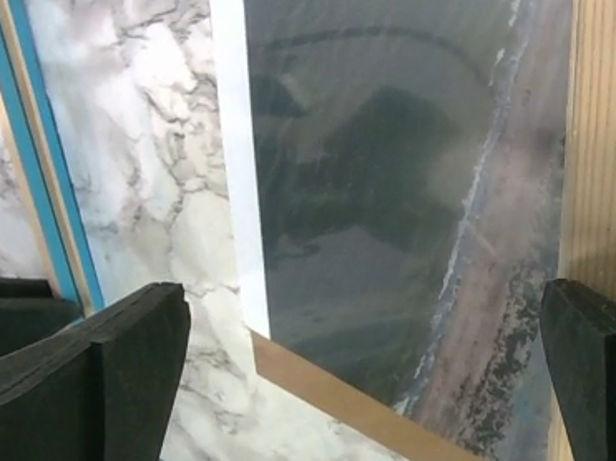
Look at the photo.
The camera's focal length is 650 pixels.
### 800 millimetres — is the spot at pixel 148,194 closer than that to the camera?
yes

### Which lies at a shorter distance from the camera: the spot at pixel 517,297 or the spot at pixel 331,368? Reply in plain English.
The spot at pixel 517,297 is nearer.

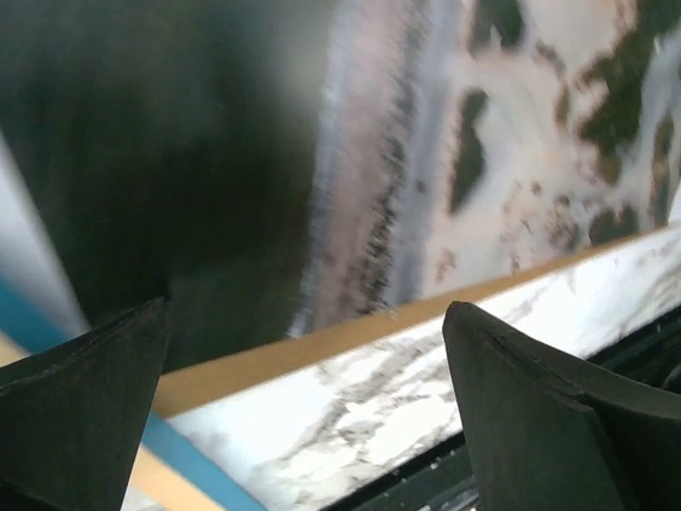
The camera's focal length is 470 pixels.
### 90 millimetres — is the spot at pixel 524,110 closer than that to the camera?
no

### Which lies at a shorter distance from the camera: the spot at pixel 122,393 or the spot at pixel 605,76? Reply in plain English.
The spot at pixel 122,393 is nearer.

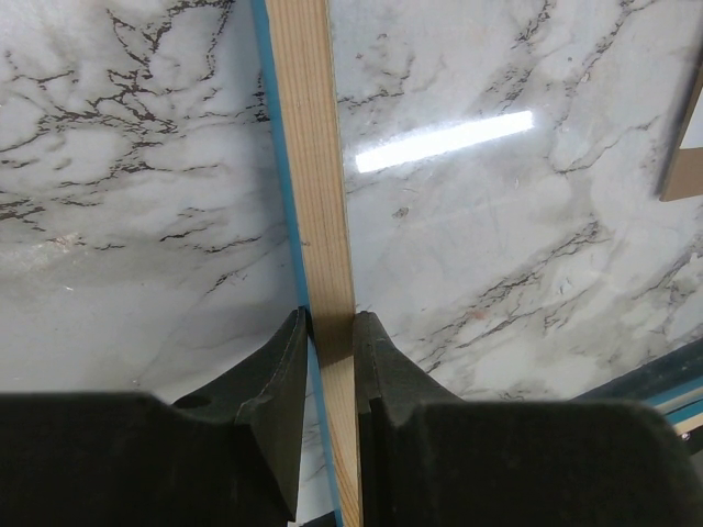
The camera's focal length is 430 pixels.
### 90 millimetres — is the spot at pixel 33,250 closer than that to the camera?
no

